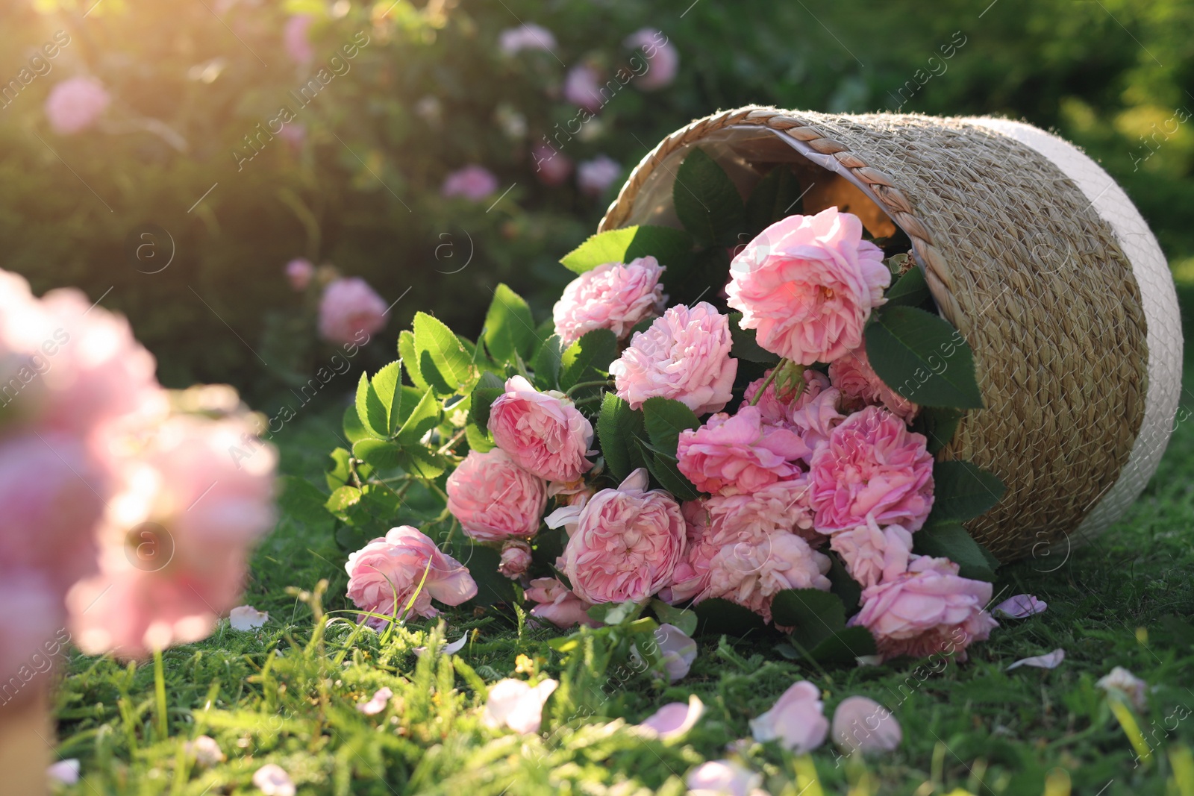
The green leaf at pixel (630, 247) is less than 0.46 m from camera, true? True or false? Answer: False.
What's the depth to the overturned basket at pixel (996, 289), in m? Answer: 0.547 m.
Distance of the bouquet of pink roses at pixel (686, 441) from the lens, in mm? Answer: 543 mm.
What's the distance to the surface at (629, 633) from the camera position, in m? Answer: 0.527 m.
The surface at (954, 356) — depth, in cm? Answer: 51.5 cm.
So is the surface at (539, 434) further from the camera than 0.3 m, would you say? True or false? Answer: True.
